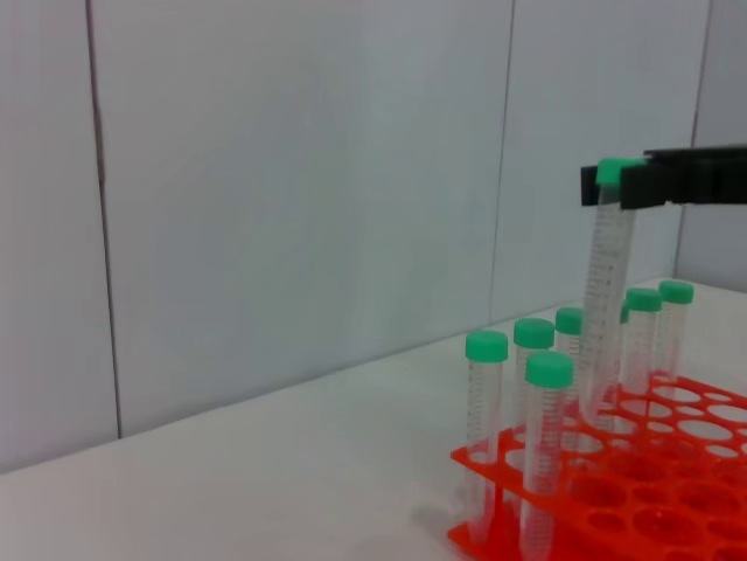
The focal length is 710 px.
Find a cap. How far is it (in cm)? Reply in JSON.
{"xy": [549, 368], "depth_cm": 31.9}
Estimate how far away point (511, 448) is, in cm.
38.0
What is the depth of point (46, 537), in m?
0.384
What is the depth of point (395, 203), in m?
0.622
